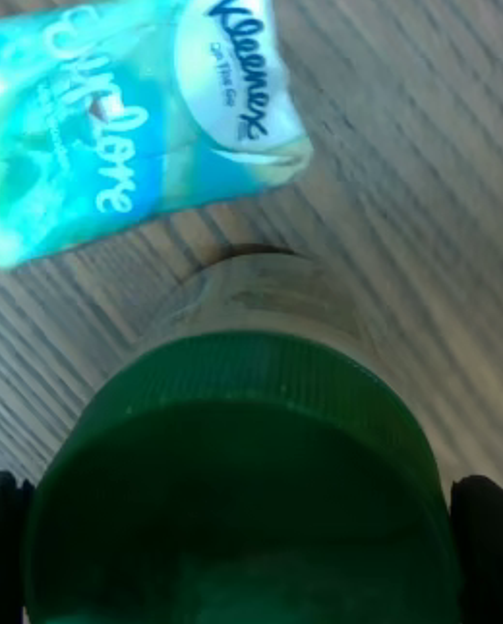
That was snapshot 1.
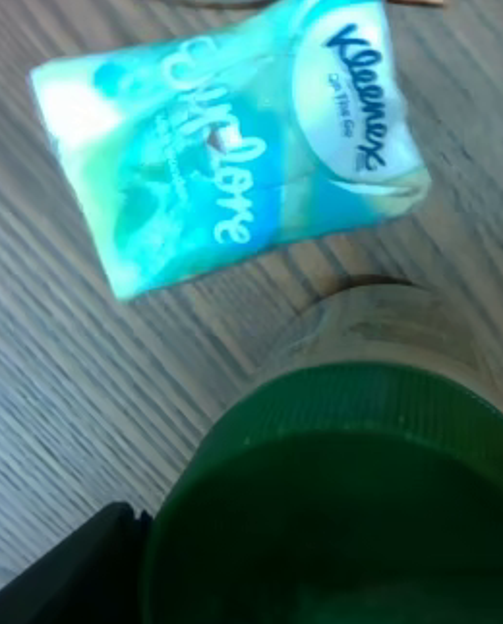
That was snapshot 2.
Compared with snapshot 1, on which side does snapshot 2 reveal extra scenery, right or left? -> left
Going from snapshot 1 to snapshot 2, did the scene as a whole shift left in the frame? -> no
